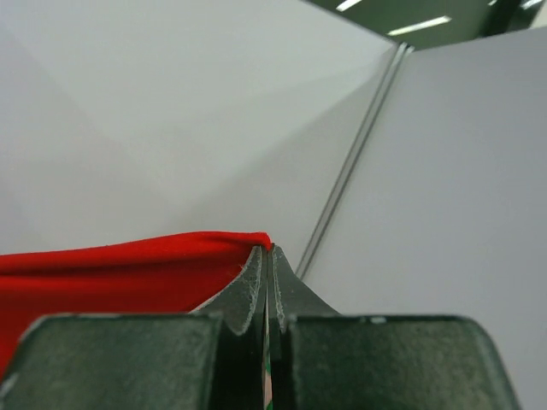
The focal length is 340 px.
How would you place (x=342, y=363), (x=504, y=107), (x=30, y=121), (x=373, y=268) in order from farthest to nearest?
(x=30, y=121) → (x=373, y=268) → (x=504, y=107) → (x=342, y=363)

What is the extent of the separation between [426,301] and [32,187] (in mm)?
858

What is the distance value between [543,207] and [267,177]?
563mm

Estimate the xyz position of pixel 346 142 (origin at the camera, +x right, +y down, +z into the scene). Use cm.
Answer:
(18.5, -15.7, 82.6)

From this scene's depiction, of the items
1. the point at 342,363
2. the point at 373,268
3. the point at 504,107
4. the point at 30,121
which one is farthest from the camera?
the point at 30,121

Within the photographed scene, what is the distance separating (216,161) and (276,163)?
0.477 feet

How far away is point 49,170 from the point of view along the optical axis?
0.762 metres

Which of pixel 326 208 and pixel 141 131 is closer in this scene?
pixel 141 131

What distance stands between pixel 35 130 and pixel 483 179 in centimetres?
86.7

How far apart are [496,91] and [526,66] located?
0.146 feet

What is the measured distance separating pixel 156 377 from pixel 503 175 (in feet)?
1.674

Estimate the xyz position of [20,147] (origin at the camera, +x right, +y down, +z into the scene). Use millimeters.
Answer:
(-560, -131, 737)

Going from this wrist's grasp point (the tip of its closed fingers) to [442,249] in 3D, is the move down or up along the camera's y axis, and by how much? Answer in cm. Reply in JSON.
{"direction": "down", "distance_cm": 4.5}

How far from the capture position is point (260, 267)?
0.113 meters

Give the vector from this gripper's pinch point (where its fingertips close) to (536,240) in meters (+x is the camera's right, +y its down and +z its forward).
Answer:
(0.299, 0.018, 0.222)

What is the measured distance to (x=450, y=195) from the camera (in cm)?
50.9

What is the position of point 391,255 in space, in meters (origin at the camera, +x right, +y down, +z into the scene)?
(0.217, 0.091, 0.606)

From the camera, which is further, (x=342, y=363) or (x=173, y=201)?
(x=173, y=201)

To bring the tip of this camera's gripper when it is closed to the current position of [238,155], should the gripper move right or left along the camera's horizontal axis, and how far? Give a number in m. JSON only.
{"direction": "left", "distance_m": 0.079}

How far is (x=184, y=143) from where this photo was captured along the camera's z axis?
0.780 metres

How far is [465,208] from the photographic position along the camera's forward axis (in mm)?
476

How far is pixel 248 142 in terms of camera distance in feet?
2.614

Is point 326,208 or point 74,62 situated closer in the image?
point 74,62

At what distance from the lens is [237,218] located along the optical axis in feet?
2.827

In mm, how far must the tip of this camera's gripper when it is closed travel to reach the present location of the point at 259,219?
722

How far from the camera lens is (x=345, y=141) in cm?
82.5

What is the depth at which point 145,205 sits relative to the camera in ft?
2.688
